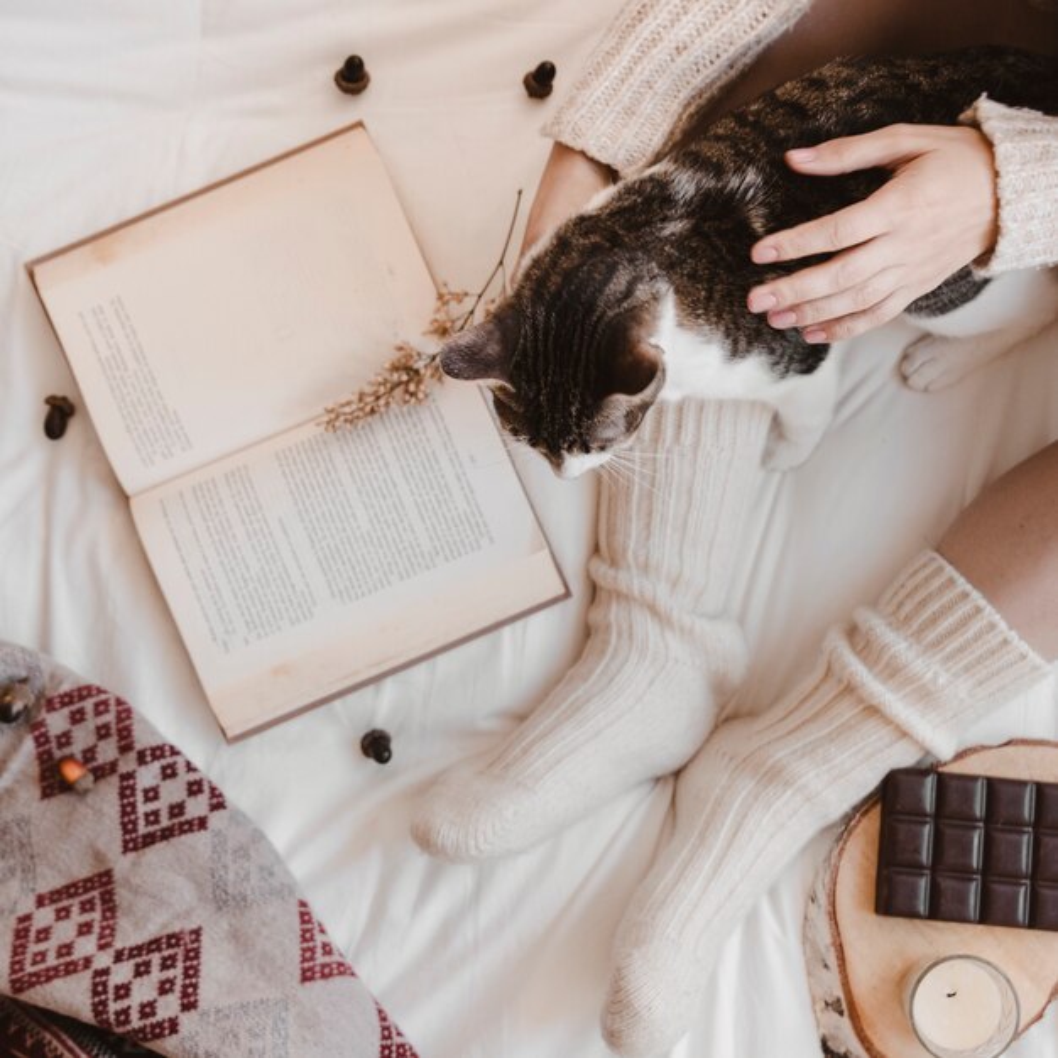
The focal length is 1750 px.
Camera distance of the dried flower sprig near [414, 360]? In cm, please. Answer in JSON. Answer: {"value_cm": 96.4}
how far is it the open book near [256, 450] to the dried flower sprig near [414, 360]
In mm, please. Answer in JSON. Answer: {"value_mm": 103}
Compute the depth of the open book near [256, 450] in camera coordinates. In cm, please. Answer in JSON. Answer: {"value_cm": 97.8}
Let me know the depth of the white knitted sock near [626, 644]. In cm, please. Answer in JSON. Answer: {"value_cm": 98.6}
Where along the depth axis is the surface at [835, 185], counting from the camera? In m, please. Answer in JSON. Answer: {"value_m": 0.858}
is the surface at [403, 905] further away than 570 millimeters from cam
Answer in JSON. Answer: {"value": true}
